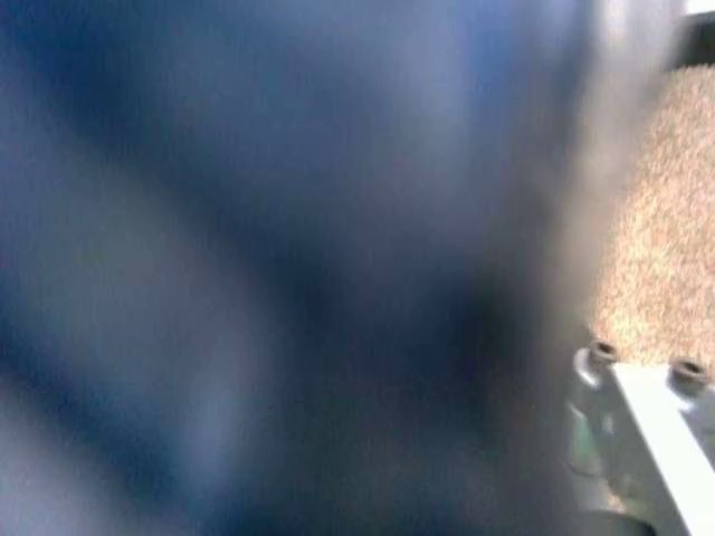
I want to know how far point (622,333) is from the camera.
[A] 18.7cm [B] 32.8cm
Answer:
B
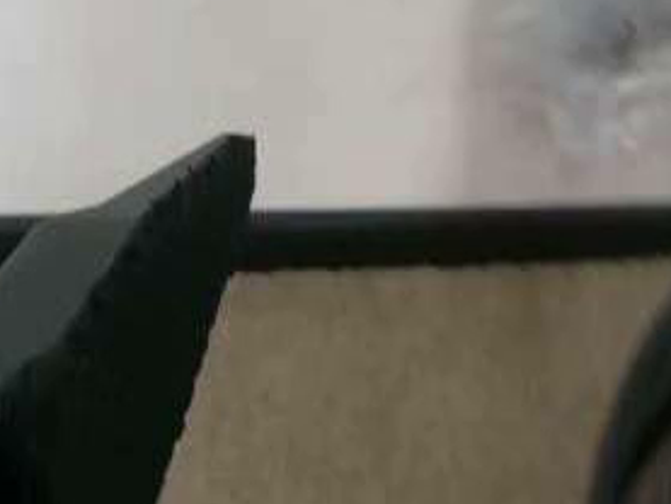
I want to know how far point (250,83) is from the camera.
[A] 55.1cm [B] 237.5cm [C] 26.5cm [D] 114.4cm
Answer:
A
